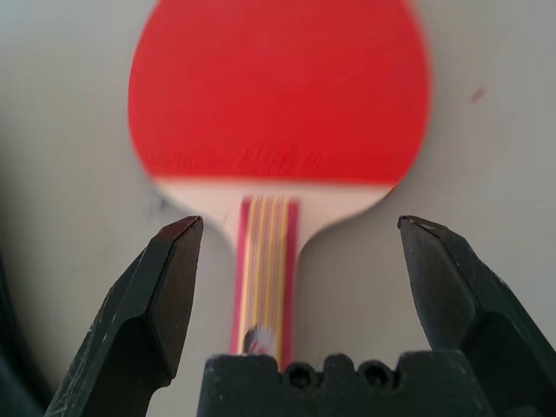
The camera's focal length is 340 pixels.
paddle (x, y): column 278, row 96
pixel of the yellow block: no yellow block visible
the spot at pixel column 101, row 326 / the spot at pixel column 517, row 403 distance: 3.4in
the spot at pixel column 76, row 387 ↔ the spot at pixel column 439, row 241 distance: 3.6in
